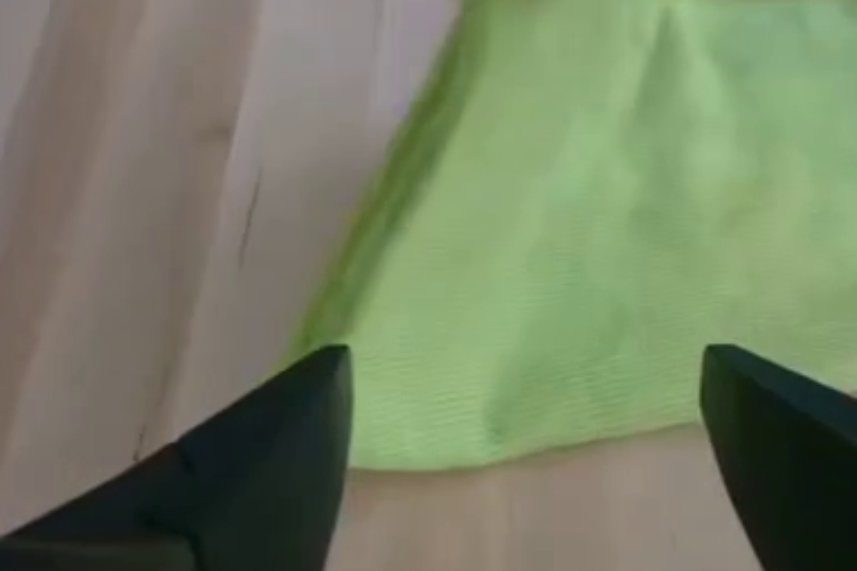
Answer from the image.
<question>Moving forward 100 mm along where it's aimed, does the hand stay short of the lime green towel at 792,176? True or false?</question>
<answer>True.</answer>
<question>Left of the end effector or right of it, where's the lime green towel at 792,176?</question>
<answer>right</answer>
